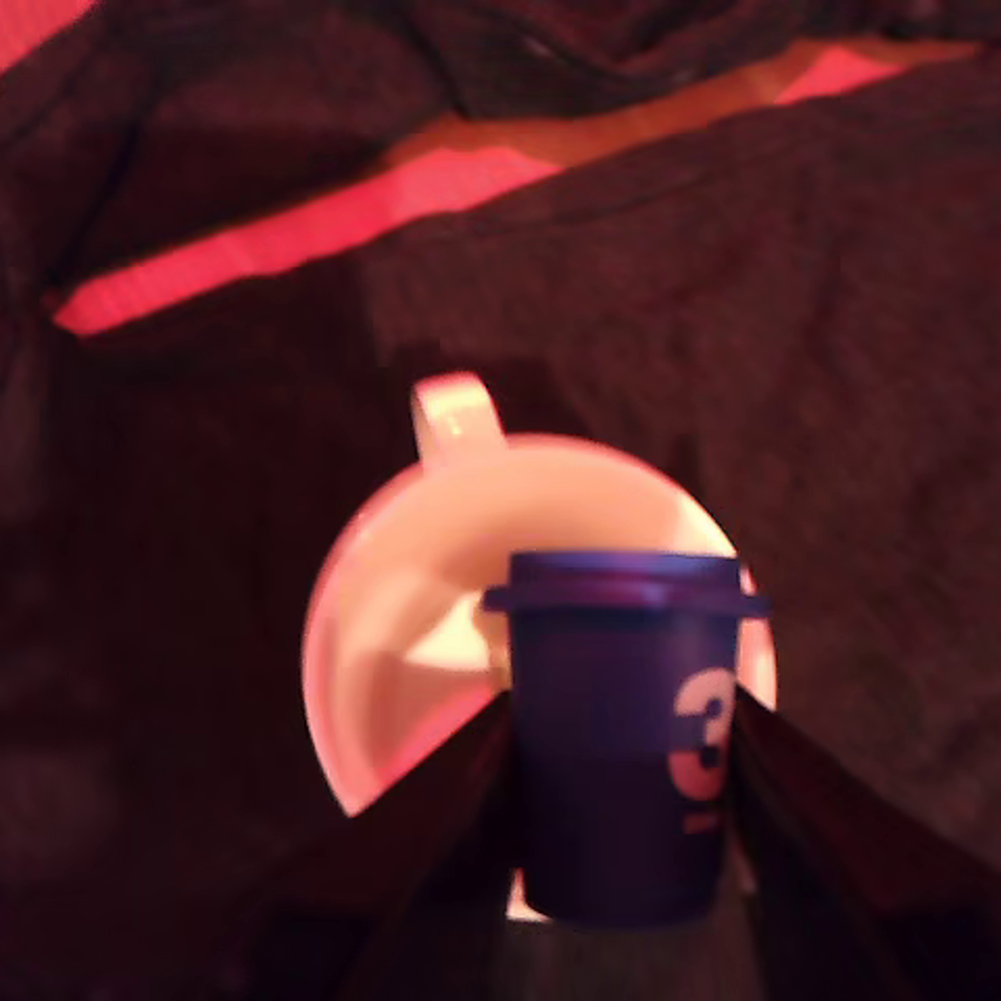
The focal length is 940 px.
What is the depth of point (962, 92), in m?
0.318
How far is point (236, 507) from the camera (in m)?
0.240
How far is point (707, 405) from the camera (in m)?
0.270
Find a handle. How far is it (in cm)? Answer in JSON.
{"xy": [455, 416], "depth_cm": 18.8}
